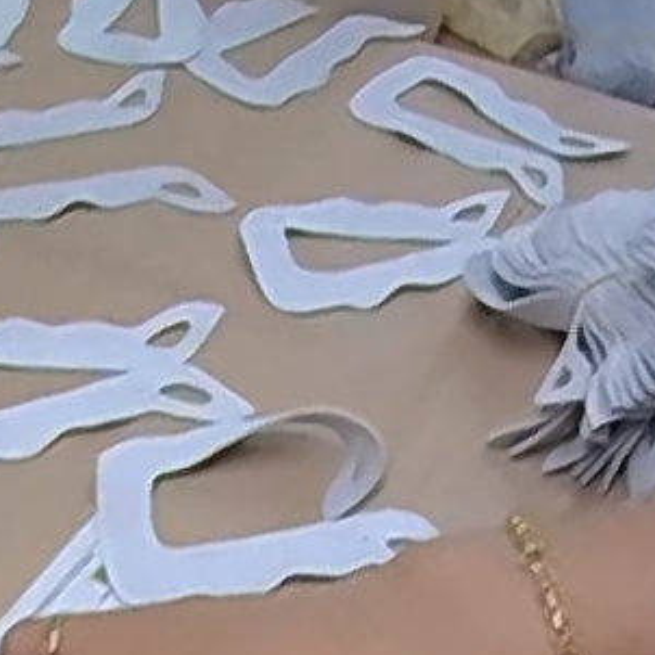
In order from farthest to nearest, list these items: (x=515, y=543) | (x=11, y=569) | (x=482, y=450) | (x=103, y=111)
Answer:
(x=103, y=111)
(x=482, y=450)
(x=11, y=569)
(x=515, y=543)

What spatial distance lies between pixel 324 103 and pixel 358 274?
0.148 metres

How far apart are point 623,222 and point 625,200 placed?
1.6cm

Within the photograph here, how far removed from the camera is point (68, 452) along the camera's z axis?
1.672ft

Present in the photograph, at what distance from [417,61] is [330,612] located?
0.442 m

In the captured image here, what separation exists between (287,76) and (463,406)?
23.5 cm

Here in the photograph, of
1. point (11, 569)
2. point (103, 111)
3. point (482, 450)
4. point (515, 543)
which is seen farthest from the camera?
point (103, 111)

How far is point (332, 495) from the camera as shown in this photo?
507mm

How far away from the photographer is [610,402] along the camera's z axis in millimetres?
487

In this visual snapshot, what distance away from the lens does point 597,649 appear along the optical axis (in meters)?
0.319

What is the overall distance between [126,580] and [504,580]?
7.25 inches

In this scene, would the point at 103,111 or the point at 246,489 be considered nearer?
the point at 246,489

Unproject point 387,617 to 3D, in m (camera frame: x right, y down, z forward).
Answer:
(0.014, 0.066, 0.325)

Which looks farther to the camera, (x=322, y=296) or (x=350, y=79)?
(x=350, y=79)

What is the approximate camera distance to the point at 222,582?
472 millimetres

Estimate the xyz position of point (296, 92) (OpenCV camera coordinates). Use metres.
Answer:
(-0.016, -0.118, 0.700)

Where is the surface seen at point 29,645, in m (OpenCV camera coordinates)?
(-0.077, 0.082, 0.372)

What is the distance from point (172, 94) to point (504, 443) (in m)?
0.268

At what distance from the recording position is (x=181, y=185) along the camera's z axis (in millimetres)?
629

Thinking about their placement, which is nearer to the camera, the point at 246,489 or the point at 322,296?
the point at 246,489

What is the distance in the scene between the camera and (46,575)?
47.3 cm

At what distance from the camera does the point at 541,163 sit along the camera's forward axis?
660 mm

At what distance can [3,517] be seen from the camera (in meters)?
0.488
